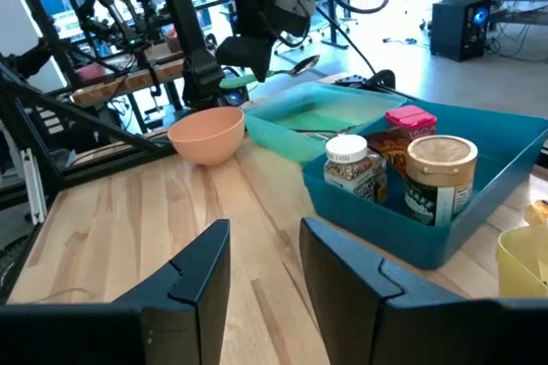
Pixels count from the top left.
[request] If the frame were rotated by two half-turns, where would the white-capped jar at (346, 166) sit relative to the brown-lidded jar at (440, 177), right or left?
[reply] Left
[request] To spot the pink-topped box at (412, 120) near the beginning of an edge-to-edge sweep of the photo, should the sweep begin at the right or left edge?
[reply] Right
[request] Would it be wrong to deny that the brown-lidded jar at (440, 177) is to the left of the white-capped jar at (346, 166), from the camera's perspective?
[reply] No
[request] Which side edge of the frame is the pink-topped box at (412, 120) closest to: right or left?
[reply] Right
